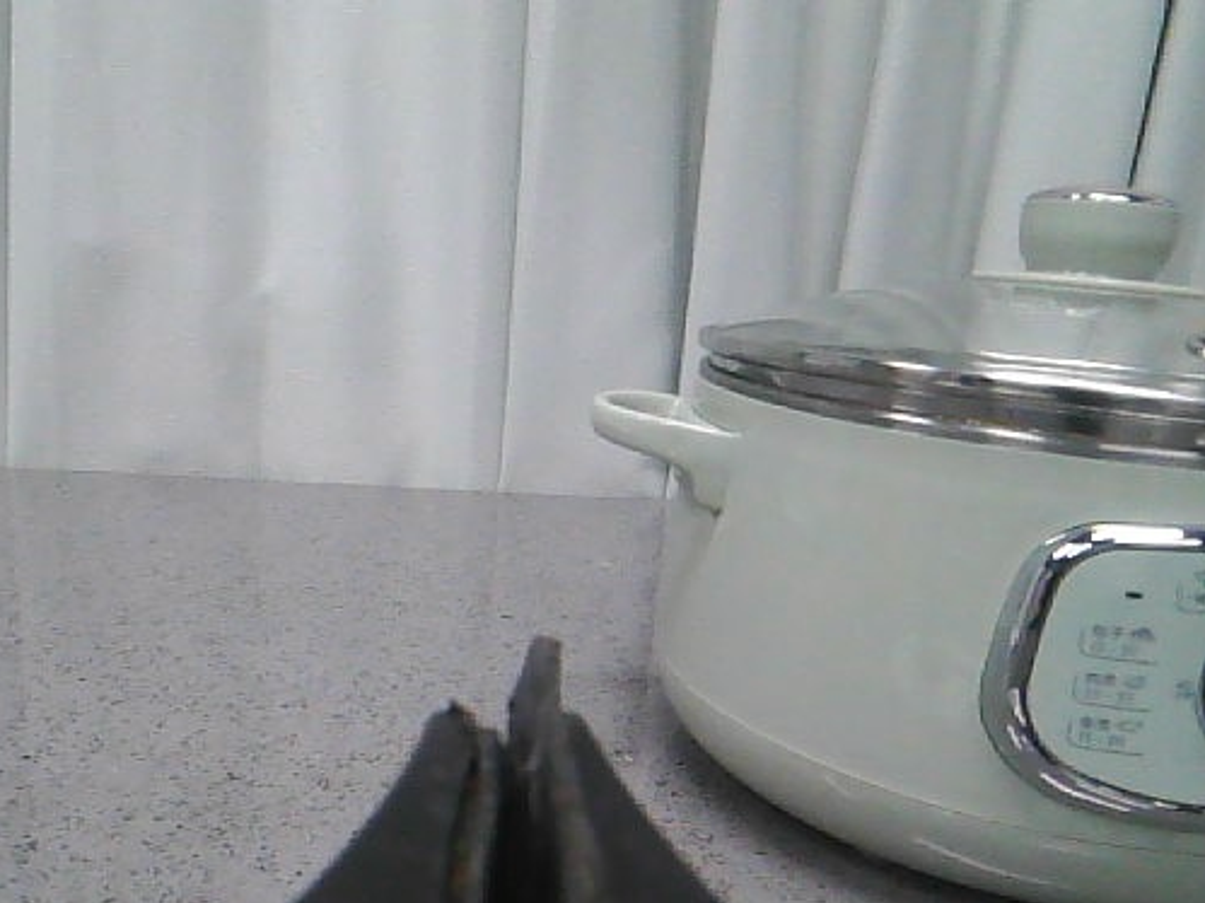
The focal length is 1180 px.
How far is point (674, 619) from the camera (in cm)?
38.9
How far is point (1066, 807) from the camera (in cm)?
29.3
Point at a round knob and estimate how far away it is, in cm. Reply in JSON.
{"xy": [1097, 232], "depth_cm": 36.1}
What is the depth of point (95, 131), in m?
0.70
